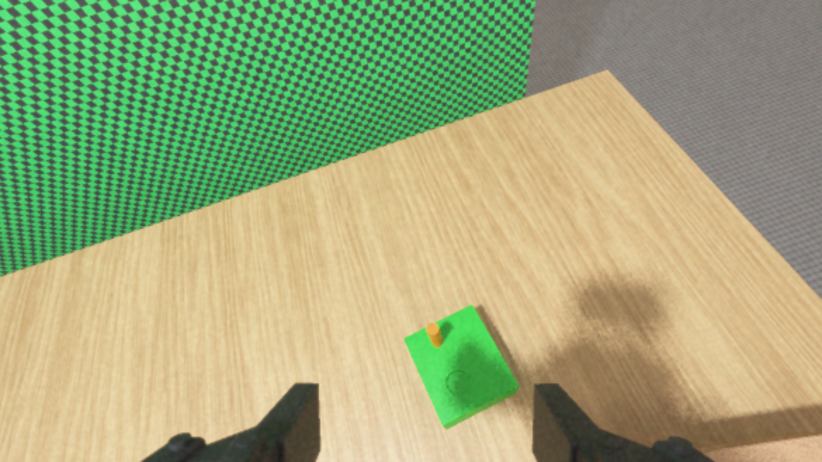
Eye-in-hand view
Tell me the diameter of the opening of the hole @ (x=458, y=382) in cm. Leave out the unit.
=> 1.9
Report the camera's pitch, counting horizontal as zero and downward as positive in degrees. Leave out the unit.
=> 57
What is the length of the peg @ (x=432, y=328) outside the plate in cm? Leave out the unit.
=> 3.4
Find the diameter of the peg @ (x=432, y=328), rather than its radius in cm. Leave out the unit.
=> 0.9
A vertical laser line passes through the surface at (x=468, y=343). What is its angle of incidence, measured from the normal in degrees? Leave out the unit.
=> 0
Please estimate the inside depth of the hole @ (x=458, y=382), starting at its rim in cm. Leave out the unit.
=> 0.3
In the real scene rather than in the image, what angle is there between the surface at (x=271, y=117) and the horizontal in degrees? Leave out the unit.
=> 90
